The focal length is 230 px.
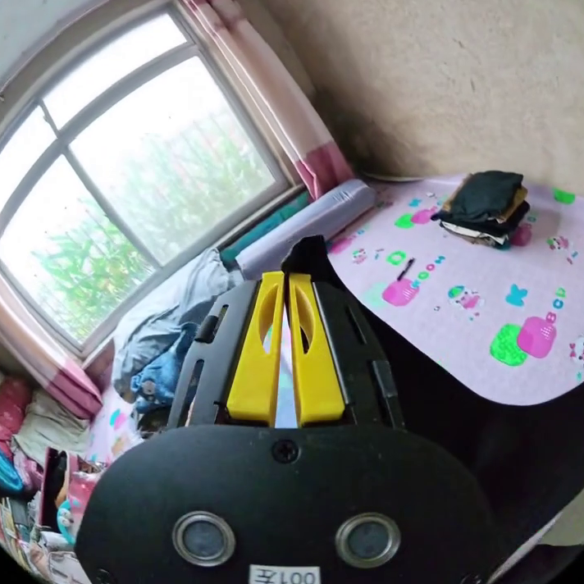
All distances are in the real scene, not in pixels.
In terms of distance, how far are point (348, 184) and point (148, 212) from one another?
5.755 ft

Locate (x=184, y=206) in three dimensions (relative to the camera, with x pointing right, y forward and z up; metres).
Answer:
(-1.005, 1.925, 0.784)

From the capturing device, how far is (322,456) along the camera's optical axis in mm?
49

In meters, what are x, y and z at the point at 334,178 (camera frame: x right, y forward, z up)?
(0.339, 1.687, 0.904)

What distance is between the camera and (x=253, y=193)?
2.108 meters

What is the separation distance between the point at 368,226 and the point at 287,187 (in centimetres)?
105.5

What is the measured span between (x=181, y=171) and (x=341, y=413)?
7.524 ft

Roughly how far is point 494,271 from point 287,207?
156.6 centimetres

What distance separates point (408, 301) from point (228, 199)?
73.89 inches

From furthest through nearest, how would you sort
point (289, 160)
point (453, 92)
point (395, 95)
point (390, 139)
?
point (289, 160) > point (390, 139) > point (395, 95) > point (453, 92)

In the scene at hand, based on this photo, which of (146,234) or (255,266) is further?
(146,234)

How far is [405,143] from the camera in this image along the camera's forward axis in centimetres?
126.1

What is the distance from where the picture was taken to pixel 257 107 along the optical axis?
4.997ft

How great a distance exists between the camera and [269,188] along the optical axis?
1984 millimetres

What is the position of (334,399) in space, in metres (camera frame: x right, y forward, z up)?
(0.013, 0.067, -0.034)

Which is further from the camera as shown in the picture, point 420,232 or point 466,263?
point 420,232

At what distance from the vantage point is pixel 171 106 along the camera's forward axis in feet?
4.778

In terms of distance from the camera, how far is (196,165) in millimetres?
1812

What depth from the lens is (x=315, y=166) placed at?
1.598 meters

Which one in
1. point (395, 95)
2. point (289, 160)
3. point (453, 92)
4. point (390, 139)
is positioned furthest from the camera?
point (289, 160)

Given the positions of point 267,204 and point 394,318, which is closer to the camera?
point 394,318

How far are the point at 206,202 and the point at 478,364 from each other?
226.2 cm

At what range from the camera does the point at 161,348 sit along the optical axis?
1.095 metres
